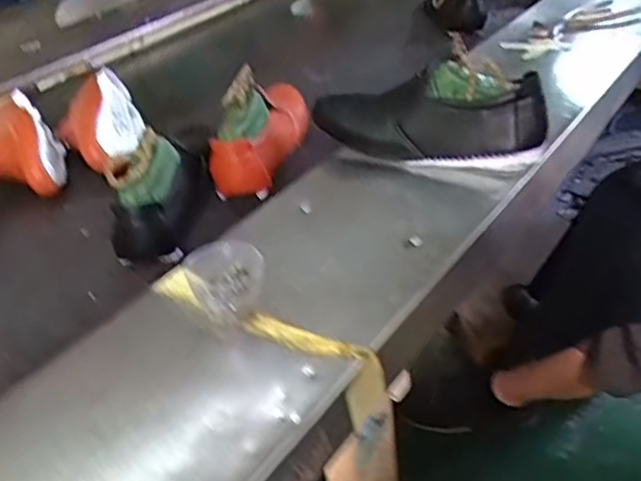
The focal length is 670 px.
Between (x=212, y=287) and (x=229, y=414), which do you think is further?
(x=212, y=287)

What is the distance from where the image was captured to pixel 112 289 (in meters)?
0.685

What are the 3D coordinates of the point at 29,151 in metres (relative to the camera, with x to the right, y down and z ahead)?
(-0.368, -0.112, 0.846)

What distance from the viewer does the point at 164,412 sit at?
0.489 metres

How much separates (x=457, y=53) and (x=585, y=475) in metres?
0.832

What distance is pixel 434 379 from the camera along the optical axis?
4.575 feet

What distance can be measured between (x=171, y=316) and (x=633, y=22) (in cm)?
88.8

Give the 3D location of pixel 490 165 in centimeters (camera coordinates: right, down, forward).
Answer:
(18.3, -8.0, 71.9)

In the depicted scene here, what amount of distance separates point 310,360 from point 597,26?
0.836m

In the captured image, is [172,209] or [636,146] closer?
[172,209]

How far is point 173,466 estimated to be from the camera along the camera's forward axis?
45.0 centimetres

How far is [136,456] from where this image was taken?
1.509ft

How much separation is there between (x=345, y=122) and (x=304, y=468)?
17.04 inches

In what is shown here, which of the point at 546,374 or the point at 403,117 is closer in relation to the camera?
the point at 403,117

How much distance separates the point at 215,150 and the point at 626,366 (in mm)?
638

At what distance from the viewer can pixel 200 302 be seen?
559 mm

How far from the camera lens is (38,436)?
0.487m

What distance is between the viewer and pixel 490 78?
696 mm

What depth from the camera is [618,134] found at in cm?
199.1

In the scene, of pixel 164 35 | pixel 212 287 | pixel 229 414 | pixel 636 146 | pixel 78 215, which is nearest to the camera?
pixel 229 414

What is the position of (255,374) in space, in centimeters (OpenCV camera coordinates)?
(-4.9, 10.2, 51.1)

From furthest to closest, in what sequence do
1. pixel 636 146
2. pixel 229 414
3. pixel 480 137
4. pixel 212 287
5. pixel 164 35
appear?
pixel 636 146 > pixel 164 35 > pixel 480 137 > pixel 212 287 > pixel 229 414

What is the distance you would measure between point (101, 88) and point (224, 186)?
329 millimetres
